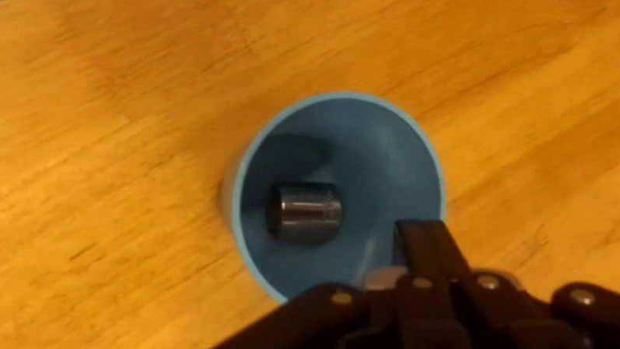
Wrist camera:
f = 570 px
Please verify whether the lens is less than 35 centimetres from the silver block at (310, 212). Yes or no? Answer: Yes
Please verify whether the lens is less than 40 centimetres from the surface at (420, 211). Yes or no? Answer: Yes
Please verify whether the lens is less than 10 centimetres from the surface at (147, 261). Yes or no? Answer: No
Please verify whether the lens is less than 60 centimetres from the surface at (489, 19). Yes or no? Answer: Yes
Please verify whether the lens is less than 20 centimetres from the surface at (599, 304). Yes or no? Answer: Yes
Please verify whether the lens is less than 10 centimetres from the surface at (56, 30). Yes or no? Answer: No
